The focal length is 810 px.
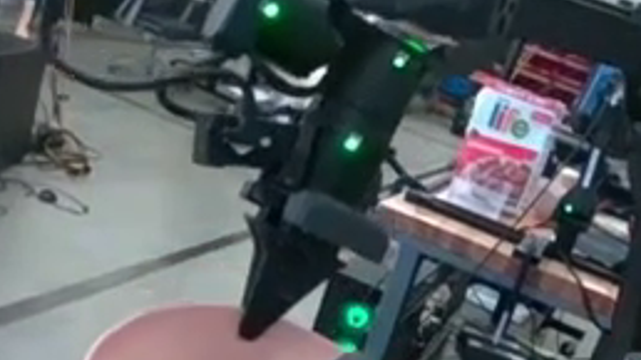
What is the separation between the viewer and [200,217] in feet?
14.062

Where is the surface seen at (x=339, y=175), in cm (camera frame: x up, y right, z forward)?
(0.3, 1.3, 49.5)

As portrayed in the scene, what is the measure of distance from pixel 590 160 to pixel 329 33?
1.694 meters

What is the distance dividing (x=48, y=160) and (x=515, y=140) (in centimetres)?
287.1

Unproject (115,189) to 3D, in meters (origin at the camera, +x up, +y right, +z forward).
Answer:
(-0.060, -1.020, 4.286)

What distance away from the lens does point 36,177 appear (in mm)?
4179

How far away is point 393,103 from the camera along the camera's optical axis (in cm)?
50.8

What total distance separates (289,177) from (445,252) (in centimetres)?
139.3

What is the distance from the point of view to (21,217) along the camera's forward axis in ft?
11.877

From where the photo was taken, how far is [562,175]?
208.2 cm

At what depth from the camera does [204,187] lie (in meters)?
4.844

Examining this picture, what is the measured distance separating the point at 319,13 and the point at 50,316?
2.588 meters

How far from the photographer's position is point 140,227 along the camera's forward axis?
3.881 m

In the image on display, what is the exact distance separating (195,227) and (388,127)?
364.9 cm

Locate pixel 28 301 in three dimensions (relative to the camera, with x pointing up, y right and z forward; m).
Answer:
(-0.425, -0.989, 2.903)

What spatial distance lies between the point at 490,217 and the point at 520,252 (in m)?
0.230

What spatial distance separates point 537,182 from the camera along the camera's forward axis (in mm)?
2114

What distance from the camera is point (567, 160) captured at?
214.8 cm
